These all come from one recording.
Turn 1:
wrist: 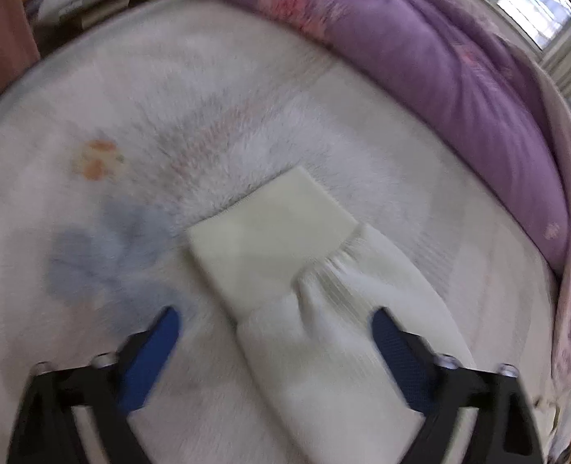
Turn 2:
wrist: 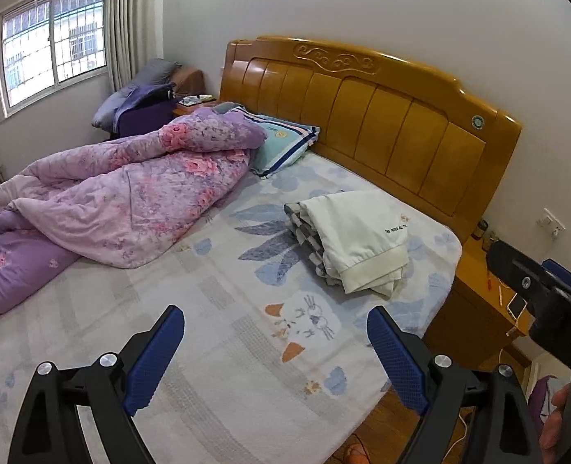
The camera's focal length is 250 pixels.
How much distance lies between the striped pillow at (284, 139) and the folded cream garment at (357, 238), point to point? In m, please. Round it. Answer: About 0.70 m apart.
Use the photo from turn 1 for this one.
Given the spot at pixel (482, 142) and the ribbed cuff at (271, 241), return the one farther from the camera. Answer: The spot at pixel (482, 142), I'd say.
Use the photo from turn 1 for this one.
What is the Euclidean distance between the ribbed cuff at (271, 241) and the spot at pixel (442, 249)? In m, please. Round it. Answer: About 0.16 m.
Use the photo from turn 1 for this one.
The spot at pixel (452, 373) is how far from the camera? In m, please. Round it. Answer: It's roughly 0.06 m from the lens.
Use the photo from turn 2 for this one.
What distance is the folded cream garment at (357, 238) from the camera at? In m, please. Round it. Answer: That's 0.71 m.
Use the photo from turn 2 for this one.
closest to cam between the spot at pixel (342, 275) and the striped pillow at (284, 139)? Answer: The spot at pixel (342, 275), it seems.
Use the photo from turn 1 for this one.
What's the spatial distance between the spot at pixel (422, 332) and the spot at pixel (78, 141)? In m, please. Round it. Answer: 0.31 m
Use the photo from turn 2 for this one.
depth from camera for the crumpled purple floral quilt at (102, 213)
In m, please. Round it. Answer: About 0.69 m from the camera.
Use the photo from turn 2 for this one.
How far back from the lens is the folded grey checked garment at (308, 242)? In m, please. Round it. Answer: Maybe 0.75 m.
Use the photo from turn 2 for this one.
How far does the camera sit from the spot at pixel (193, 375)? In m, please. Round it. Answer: The depth is 0.48 m.
